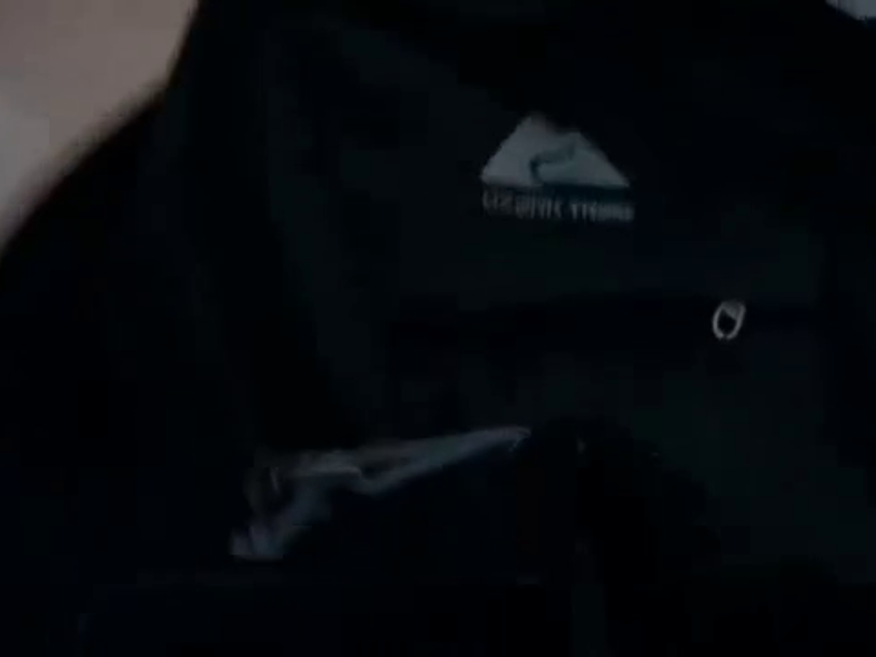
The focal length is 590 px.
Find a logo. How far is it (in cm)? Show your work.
Location: (550, 179)
Opposite edges: (486, 165), (621, 174)
Size in pixels = √((621 - 486)² + (174 - 165)²) = 135 px
Physical size ≈ 5.2 cm
Distance from the camera = focal length · physical size / size in pixels = 590 · 5.2 / 135 = 22.7 cm
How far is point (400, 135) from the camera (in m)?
0.22
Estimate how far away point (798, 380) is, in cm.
20.9
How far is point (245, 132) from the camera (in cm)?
20.6
